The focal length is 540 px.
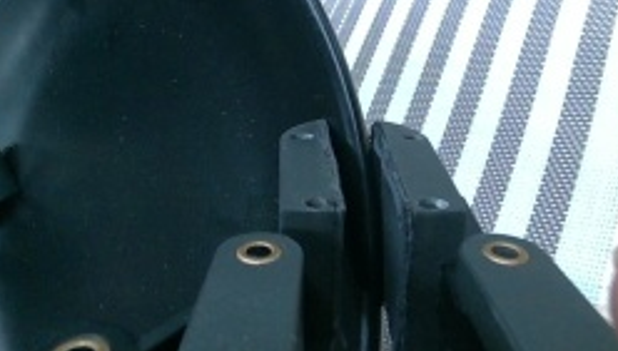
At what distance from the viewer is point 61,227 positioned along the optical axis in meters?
0.209

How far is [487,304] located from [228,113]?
113mm

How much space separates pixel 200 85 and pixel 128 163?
4.5 cm

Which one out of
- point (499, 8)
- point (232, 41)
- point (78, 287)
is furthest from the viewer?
point (499, 8)

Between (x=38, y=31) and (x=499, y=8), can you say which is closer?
(x=38, y=31)

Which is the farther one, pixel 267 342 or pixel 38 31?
pixel 38 31

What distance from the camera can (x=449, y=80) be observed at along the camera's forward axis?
0.238 m

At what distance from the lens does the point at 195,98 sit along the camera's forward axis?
0.171 m

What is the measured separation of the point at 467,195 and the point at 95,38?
0.151 meters

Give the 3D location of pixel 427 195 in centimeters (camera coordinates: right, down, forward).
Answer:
(1.7, 0.3, 7.8)

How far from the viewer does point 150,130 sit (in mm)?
186

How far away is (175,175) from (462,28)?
151 millimetres

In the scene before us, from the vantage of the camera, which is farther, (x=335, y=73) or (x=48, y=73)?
(x=48, y=73)

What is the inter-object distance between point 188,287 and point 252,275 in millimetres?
114

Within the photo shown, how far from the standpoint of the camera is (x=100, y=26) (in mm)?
195

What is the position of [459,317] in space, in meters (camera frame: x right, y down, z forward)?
(0.020, 0.018, 0.072)

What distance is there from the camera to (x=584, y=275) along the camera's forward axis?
16.8 centimetres

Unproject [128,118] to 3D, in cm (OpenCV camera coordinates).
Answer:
(-6.5, -2.1, 19.2)

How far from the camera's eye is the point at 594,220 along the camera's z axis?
174mm

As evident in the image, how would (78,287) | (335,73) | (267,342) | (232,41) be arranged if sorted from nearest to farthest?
(267,342) < (335,73) < (232,41) < (78,287)

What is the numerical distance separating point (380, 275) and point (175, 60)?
113 millimetres

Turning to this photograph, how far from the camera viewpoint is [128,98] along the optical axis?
19.1 centimetres

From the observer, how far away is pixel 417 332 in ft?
0.262
